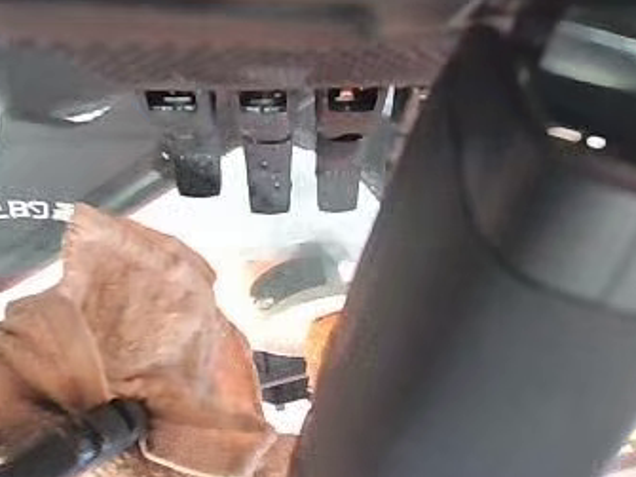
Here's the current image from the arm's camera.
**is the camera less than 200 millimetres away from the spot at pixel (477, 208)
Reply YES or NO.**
YES

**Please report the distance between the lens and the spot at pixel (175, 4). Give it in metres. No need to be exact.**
0.06

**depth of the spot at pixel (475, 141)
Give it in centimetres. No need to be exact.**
6

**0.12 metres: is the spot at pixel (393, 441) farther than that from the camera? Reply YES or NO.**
NO

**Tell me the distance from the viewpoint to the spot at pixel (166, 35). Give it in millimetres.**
68

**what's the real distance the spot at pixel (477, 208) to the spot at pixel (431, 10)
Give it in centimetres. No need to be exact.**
2

